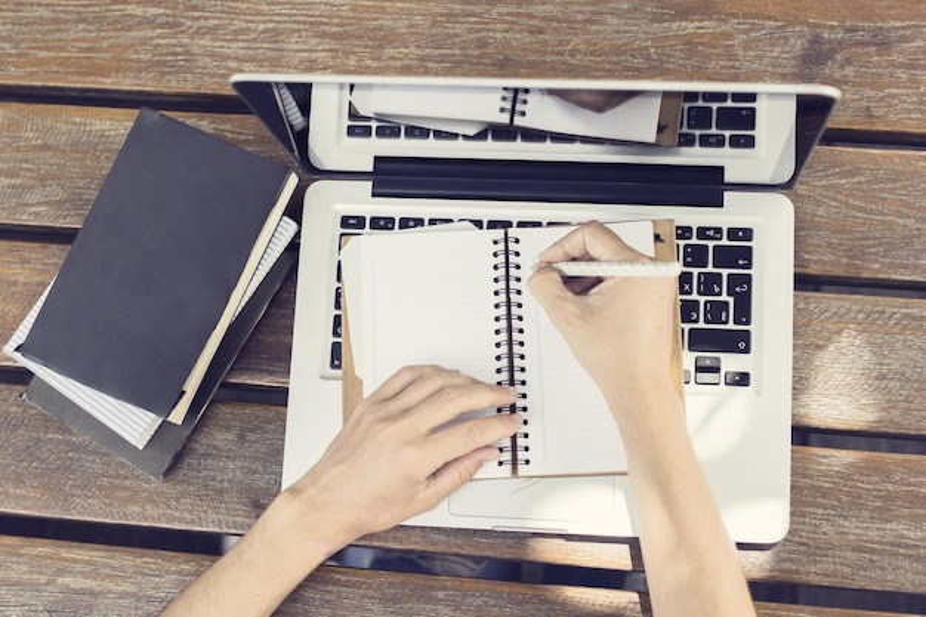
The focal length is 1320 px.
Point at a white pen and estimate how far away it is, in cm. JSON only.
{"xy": [619, 268], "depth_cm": 75.1}
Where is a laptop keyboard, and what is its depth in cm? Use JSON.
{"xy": [698, 293], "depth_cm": 86.7}
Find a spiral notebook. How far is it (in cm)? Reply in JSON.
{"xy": [484, 336], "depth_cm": 85.8}
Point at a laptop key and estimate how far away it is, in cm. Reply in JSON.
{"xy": [719, 341], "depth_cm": 86.2}
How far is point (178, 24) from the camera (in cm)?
92.5
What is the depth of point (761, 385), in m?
0.86
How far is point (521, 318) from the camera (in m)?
0.85
